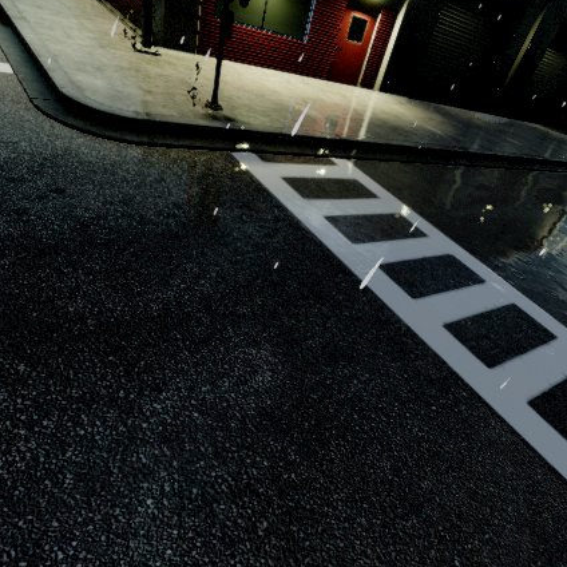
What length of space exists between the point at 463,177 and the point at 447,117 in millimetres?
6414

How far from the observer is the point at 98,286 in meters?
4.52

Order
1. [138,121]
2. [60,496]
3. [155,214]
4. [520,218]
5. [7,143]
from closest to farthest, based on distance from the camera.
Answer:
[60,496], [155,214], [7,143], [138,121], [520,218]

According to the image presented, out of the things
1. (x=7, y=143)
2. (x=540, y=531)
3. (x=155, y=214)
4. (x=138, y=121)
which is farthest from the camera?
(x=138, y=121)

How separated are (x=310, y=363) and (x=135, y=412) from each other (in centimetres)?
169

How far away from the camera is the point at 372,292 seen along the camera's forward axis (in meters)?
5.67

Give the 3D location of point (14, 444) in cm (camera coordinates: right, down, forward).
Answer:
(-180, 111, 301)

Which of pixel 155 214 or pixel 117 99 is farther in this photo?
pixel 117 99

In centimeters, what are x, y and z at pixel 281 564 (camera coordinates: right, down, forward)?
(-1, 186, 265)

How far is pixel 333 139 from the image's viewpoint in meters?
10.0

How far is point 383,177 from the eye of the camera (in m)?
9.66

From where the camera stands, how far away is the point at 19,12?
1106 cm

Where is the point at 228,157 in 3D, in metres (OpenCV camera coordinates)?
(-0.94, -2.22, 8.20)

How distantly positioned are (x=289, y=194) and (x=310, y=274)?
2.38 meters

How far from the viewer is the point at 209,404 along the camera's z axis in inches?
142

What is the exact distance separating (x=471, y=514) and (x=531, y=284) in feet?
17.0

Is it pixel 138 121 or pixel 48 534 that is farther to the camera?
pixel 138 121

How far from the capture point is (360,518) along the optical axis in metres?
3.01

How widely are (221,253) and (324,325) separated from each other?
1651mm

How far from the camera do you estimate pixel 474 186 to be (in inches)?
436

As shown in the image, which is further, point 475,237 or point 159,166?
point 475,237

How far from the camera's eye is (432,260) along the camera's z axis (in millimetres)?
6918

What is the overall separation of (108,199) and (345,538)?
16.3 feet
